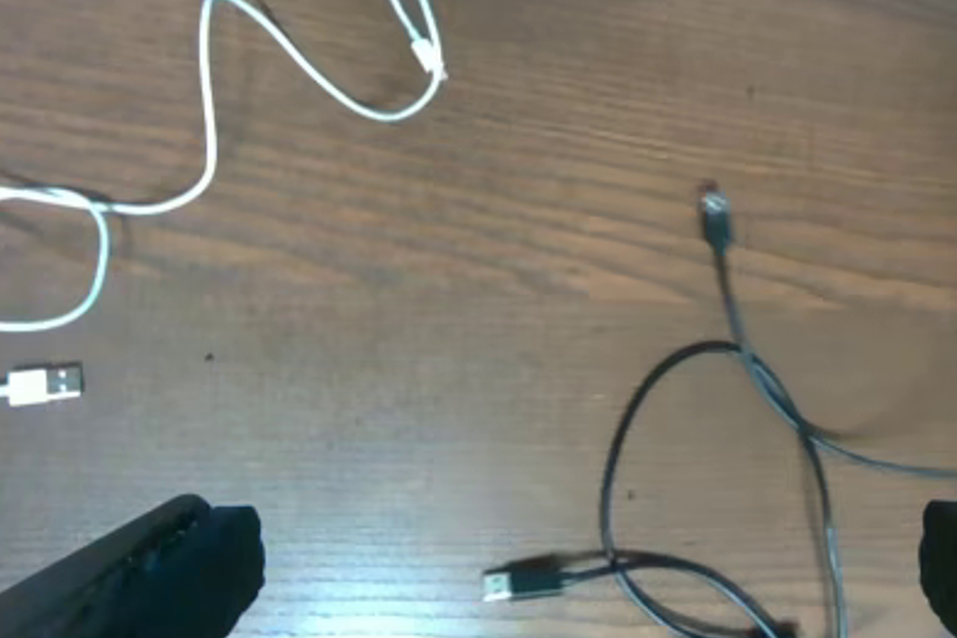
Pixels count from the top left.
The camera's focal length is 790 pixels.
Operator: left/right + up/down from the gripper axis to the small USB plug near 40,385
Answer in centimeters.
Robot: Left 24.2 centimetres / down 12.5 centimetres
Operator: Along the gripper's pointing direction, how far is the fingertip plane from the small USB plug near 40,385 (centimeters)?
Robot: About 21.2 centimetres
